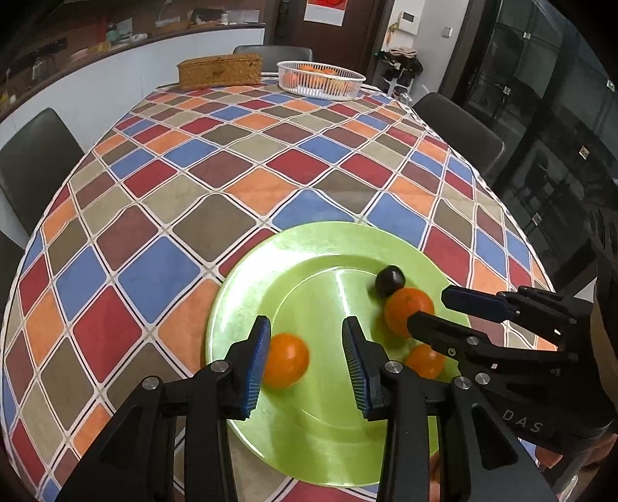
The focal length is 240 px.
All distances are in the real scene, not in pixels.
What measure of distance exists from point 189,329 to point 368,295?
0.150 m

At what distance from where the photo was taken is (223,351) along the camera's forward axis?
143mm

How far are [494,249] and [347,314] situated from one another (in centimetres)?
28.0

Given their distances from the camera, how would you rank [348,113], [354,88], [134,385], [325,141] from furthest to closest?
[354,88] > [348,113] > [325,141] > [134,385]

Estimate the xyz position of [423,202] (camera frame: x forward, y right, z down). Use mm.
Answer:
(305, 168, -87)

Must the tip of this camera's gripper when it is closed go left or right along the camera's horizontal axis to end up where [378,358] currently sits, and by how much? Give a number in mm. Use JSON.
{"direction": "right", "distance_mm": 28}

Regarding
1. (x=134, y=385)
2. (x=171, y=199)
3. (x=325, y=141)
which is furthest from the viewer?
(x=325, y=141)

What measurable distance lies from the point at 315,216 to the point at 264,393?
180 millimetres

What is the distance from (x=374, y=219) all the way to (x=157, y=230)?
24.1cm

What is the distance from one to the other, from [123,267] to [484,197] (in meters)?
0.590

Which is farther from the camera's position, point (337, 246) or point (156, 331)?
point (337, 246)

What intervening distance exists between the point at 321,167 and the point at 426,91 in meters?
1.819

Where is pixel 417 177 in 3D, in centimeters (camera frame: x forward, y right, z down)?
(34.6, 18.4, -14.2)

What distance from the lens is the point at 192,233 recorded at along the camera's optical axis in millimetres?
216

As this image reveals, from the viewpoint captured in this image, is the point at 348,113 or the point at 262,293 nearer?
the point at 262,293

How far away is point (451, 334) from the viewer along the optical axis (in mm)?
110

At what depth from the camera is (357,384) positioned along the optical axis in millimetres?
79

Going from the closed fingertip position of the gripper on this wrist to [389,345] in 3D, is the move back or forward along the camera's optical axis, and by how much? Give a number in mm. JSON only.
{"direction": "forward", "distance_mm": 45}

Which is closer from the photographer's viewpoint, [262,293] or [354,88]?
[262,293]

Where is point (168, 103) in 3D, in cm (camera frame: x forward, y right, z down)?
(44.1, -36.2, -41.9)

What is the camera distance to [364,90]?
681 millimetres

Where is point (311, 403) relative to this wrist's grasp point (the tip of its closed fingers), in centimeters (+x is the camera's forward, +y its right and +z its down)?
(1.3, 0.3, 6.2)

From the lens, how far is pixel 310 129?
1.252 ft

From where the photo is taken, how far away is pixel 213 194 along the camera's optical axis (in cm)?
25.1

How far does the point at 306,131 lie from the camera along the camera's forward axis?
375 mm

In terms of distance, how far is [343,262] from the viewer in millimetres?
210

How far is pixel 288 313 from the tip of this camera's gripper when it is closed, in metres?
0.050
